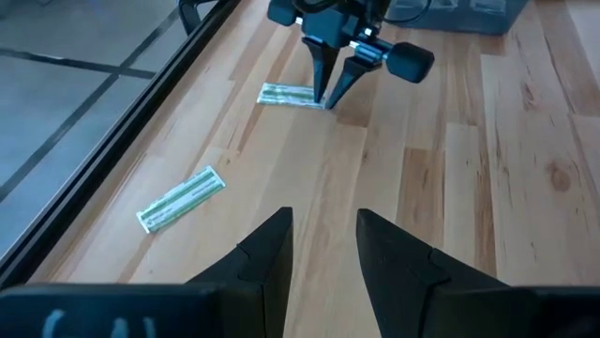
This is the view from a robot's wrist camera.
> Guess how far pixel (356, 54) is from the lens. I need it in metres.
Close to 0.326 m.
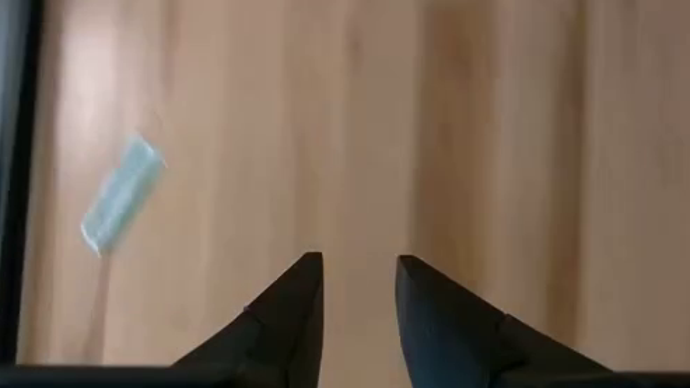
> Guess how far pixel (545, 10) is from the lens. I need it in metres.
Close to 0.239 m.
